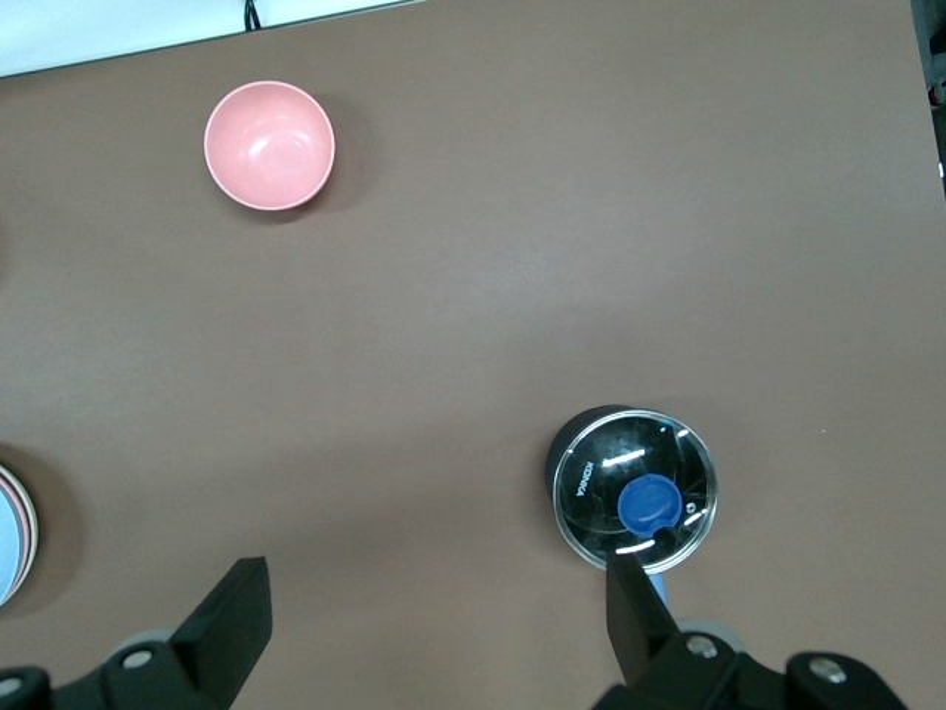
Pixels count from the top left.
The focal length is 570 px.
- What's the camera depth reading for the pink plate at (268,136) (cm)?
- about 63.8 cm
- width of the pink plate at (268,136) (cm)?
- about 13.6 cm
